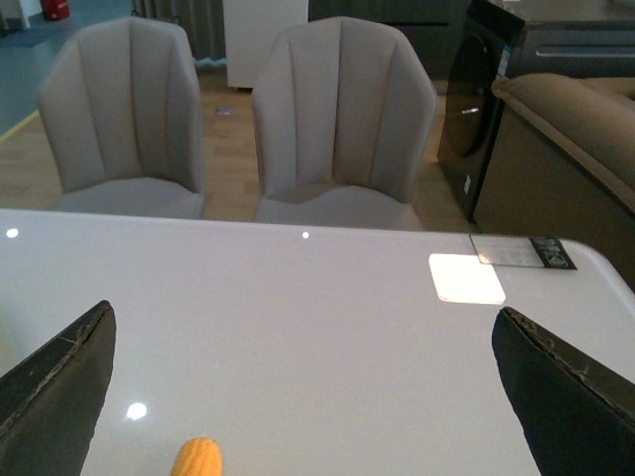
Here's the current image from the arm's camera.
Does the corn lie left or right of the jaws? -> Left.
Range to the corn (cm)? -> 37.2cm.
